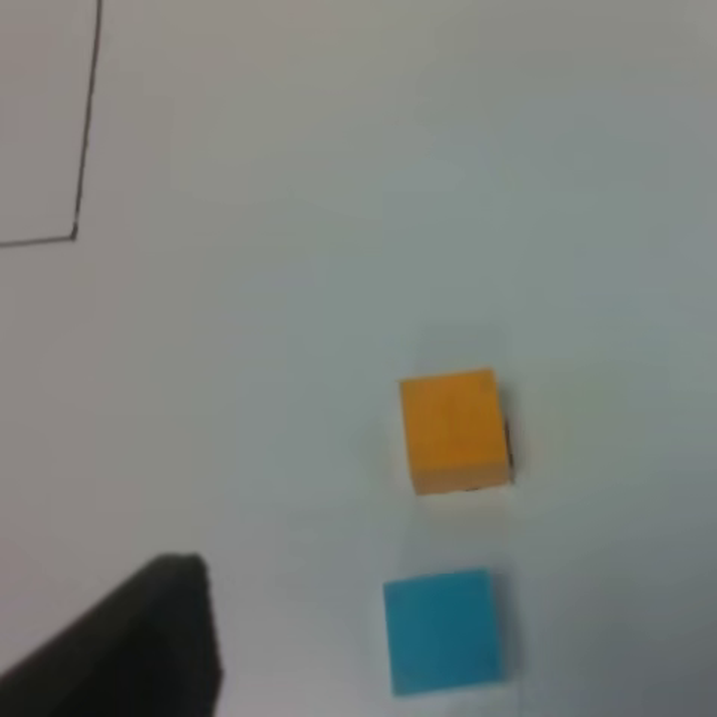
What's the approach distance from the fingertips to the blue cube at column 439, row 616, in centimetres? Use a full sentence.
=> Counting only the direction the gripper points, the blue cube at column 439, row 616 is ahead of the jaw tips by 17.5 cm.
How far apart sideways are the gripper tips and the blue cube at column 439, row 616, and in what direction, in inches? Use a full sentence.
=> Lining my fingers up with the blue cube at column 439, row 616 takes a sideways move of 0.7 in to the left.
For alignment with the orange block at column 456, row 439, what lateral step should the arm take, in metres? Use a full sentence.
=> The left/right gap between the gripper fingers and the orange block at column 456, row 439 measures 0.011 m to the left.
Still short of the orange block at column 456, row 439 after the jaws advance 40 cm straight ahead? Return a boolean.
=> False
